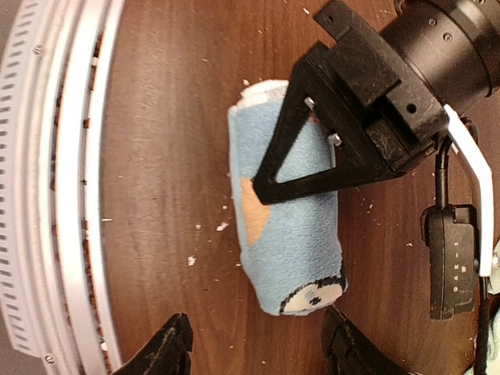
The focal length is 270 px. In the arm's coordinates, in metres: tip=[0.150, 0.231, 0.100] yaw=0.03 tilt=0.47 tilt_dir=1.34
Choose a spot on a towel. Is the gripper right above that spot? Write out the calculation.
Towel: pixel (292, 265)
Where the gripper would land: (241, 268)
Offset right in the image ≈ 0.024 m
Offset up in the image ≈ 0.013 m
Image right, in the arm's axes = (cos(yaw), sin(yaw)) = (cos(0.03), sin(0.03)) = (1.000, 0.030)
Image up, in the arm's axes = (-sin(yaw), cos(yaw)) = (-0.030, 1.000)
Move = offset right × image right + offset up × image up = 0.024 × (1.000, 0.030) + 0.013 × (-0.030, 1.000) = (0.024, 0.014) m
Goal = tip + move = (0.150, 0.231) + (0.024, 0.014) = (0.174, 0.245) m
Length of the move = √(0.024² + 0.014²) = 0.028 m
Lined up (within 0.02 m)? 0.028 ≥ 0.02, so no
